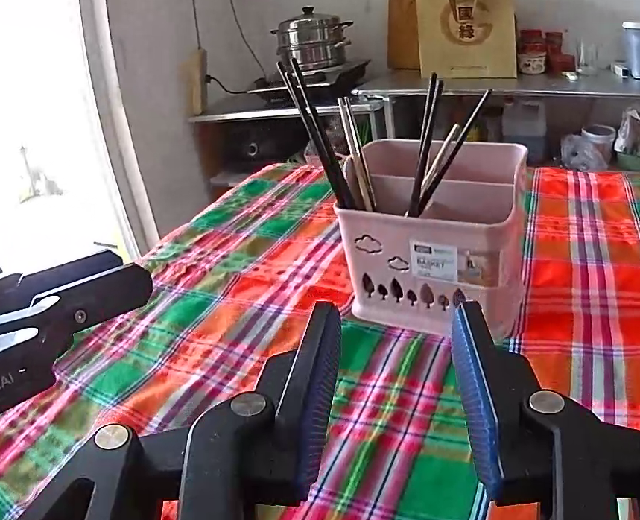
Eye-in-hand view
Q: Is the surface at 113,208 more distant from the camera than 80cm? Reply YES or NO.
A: YES
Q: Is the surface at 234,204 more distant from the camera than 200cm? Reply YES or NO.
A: NO
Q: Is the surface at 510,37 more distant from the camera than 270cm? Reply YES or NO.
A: NO
